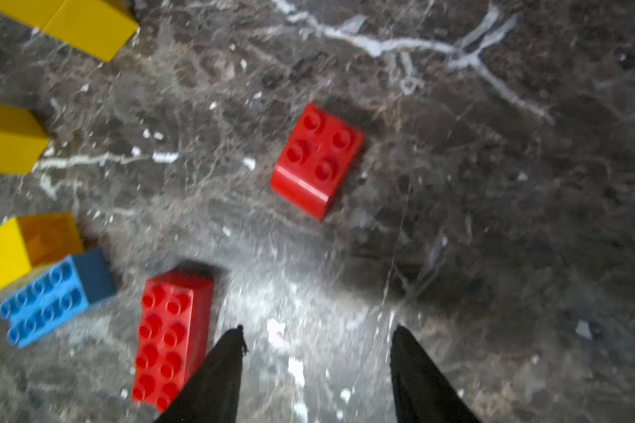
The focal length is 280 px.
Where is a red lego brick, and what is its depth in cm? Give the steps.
Position in the image: (322, 146)
Edges: (292, 203), (337, 118)
Span in the image = √((337 − 292)² + (203 − 118)²) = 96 px
Actual span ≈ 4.6 cm
Distance from the camera = focal length × actual span ÷ span in the image = 280 × 4.6 ÷ 96 = 13.4 cm
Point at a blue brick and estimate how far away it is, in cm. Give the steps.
Position in the image: (75, 283)
Edges: (42, 274), (68, 319)
Span in the image = √((68 − 42)² + (319 − 274)²) = 52 px
Actual span ≈ 3.1 cm
Distance from the camera = focal length × actual span ÷ span in the image = 280 × 3.1 ÷ 52 = 16.7 cm
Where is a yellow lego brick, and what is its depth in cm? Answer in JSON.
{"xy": [29, 242], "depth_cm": 16.3}
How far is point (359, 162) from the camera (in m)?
0.148
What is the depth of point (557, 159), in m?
0.127
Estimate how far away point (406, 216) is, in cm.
14.2
